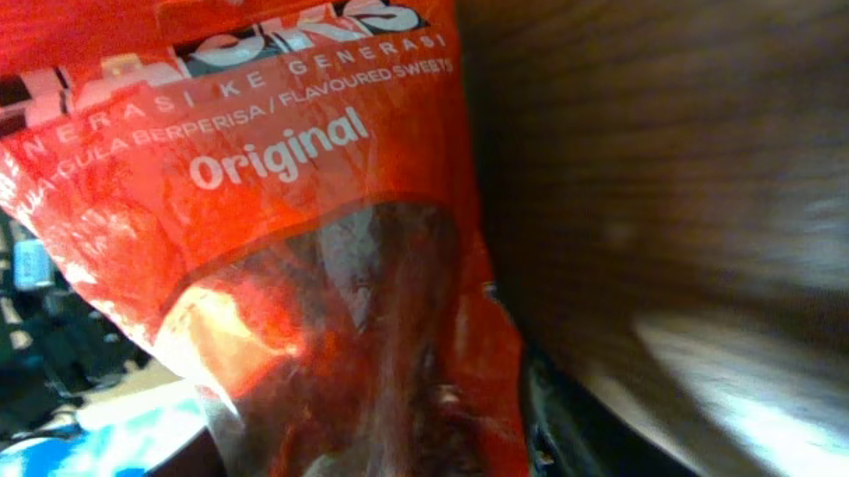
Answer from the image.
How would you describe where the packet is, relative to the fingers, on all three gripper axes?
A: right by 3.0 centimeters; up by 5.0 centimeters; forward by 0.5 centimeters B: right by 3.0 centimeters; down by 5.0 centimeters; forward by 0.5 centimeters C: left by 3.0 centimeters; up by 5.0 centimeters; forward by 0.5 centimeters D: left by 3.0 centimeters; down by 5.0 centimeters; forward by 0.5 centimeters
C
